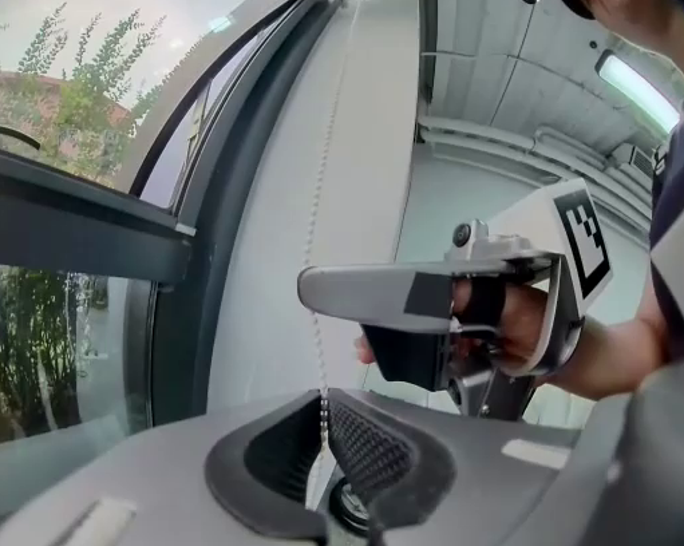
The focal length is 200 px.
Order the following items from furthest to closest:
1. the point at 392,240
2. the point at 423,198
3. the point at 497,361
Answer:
the point at 423,198 > the point at 392,240 > the point at 497,361

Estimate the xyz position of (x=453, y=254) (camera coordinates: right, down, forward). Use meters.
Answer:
(0.080, -0.014, 0.138)

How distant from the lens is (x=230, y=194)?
265 millimetres

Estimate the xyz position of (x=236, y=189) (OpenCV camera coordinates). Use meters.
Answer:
(-0.155, -0.129, 0.271)

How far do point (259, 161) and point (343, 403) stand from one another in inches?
13.76

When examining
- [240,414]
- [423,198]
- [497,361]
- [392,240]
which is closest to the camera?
[240,414]

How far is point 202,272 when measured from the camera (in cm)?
25.4

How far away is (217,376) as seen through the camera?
26.7 cm

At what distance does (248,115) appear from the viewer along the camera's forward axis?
0.271 metres

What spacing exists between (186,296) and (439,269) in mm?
328

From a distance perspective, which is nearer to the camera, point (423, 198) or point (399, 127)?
point (399, 127)

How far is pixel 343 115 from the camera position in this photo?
0.903ft

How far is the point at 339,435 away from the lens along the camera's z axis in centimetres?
8.6

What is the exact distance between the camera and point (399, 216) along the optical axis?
236 millimetres

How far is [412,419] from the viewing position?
0.211 feet

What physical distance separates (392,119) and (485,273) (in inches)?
10.98

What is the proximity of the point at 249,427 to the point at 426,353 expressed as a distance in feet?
0.408

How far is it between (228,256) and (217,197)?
0.298 ft

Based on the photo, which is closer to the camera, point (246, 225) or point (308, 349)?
point (308, 349)

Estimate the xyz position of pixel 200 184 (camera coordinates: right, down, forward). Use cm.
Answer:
(-19.7, -13.1, 23.8)

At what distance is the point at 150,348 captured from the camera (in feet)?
0.874

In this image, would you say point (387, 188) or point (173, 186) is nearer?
point (387, 188)

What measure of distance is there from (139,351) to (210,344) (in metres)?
0.196
